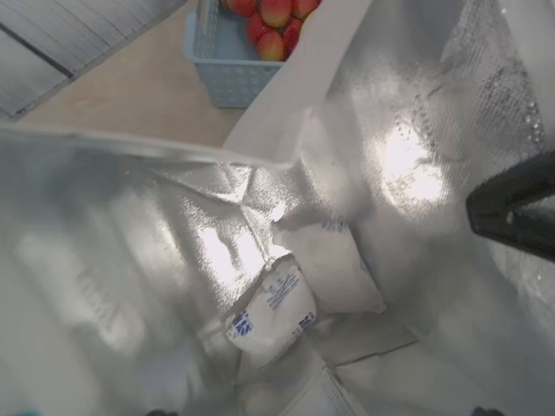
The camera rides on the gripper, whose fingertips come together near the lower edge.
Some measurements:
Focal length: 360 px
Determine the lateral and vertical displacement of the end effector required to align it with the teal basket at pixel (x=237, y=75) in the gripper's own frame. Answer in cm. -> left by 7.9 cm; up by 3.4 cm
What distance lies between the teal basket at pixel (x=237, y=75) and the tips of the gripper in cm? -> 36.1 cm
